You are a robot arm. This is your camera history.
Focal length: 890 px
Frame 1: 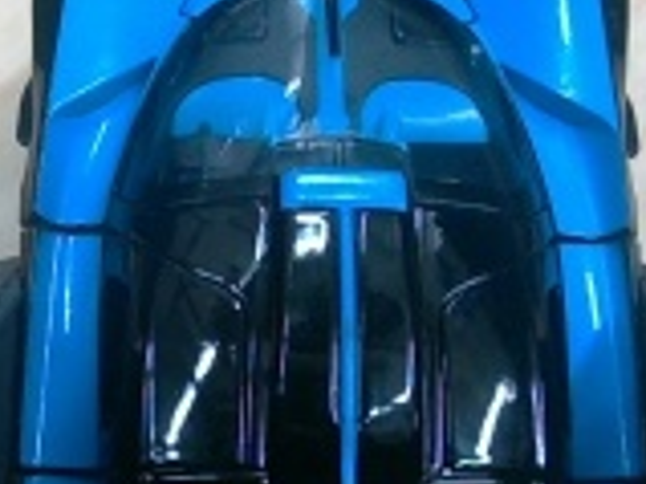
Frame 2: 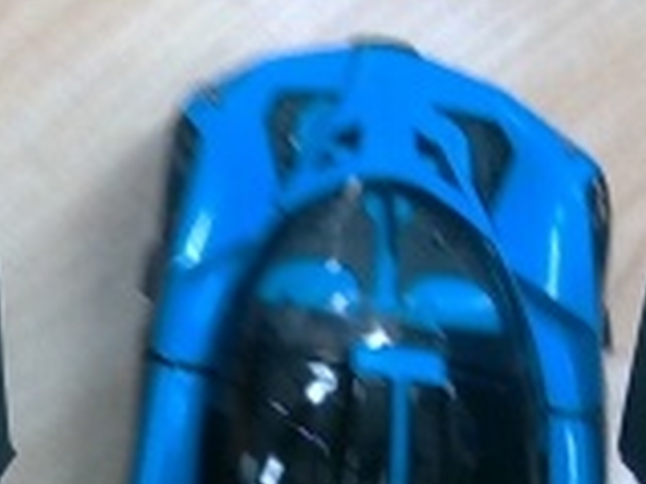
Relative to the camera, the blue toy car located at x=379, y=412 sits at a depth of 10.8 centimeters.
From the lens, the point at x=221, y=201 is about 12.7 centimeters away.
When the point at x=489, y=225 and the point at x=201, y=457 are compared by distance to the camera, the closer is the point at x=201, y=457.
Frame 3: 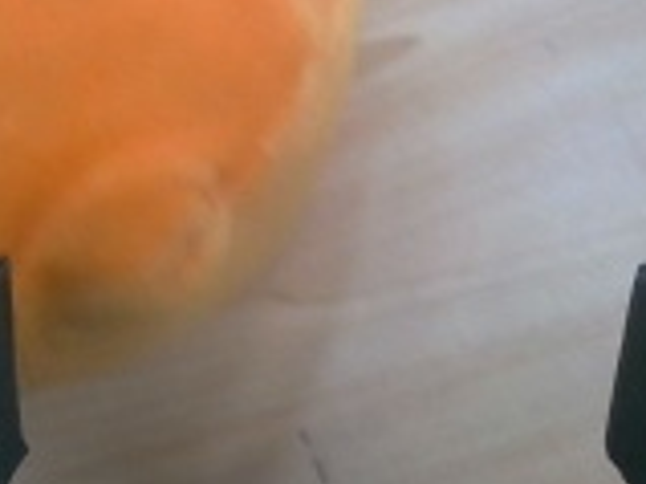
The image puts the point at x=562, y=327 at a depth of 19.0 centimeters.
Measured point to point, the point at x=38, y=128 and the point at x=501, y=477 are 11.0 centimeters apart.
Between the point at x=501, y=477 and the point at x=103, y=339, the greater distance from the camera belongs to the point at x=501, y=477.
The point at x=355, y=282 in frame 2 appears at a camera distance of 12.2 centimeters.
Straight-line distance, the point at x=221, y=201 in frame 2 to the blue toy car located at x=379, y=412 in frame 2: 3.9 centimeters.
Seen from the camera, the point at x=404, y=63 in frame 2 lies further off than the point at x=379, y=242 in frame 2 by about 2.1 centimeters.
